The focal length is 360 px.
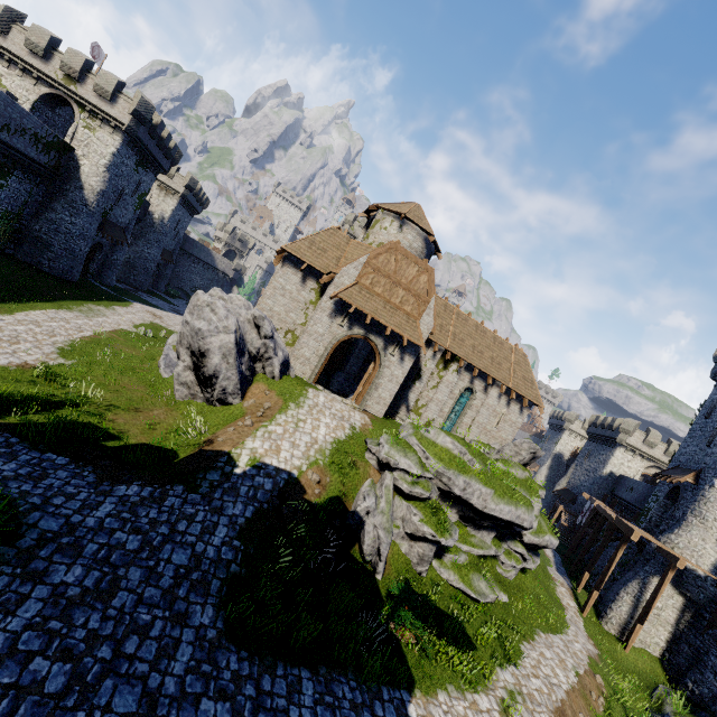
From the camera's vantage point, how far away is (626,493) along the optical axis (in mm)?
40531

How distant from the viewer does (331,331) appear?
19.8 metres

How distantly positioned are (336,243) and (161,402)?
45.2ft

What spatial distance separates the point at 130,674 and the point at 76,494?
457 cm

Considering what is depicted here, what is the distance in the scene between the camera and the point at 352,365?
2895 centimetres

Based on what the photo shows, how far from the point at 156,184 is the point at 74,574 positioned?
55.1 m

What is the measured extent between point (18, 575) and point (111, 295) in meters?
35.8

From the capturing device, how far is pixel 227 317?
49.6 ft

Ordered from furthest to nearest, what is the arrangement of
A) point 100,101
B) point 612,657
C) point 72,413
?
1. point 100,101
2. point 612,657
3. point 72,413

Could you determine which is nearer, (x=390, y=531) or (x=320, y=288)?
(x=390, y=531)

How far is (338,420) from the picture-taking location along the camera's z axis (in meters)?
17.0

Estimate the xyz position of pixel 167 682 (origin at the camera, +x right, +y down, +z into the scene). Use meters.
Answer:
(-3.39, 5.75, 6.36)

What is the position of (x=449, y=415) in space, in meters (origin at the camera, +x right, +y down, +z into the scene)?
(6.67, 4.14, 26.20)

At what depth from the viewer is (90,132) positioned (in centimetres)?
3025

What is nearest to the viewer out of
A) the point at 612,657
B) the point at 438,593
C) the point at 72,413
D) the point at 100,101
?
the point at 72,413

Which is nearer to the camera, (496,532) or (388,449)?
(388,449)

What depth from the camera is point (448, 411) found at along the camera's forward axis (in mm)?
25703

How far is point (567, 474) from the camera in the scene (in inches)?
2154

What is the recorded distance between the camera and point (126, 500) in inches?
365

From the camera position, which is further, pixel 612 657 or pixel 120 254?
pixel 120 254

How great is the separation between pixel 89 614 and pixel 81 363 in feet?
44.6

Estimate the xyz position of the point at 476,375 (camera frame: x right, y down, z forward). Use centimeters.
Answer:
(826, 121, 2506)

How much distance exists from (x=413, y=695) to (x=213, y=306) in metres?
14.5
